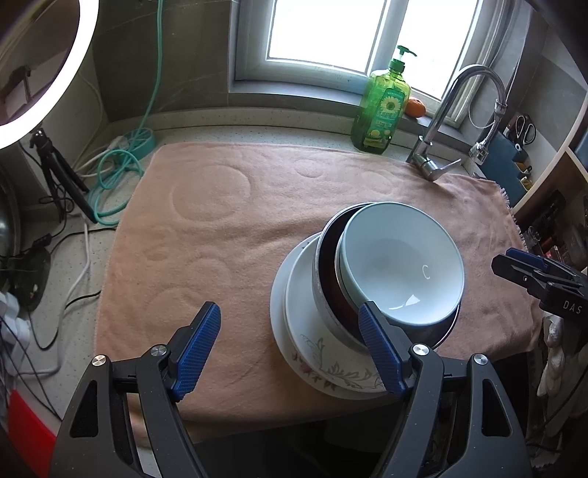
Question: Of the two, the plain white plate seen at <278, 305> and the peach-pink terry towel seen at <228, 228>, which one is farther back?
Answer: The peach-pink terry towel is farther.

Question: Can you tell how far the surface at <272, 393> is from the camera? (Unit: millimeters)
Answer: It's 192 millimeters away.

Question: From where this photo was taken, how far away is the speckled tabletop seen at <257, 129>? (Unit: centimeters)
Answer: The camera is 48.7 centimeters from the speckled tabletop seen at <257, 129>.

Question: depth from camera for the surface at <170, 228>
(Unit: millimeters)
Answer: Its depth is about 274 millimeters.

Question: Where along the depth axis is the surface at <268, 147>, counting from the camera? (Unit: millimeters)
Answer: I'd say 393 millimeters.

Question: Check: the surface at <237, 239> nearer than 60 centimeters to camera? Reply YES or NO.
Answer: YES

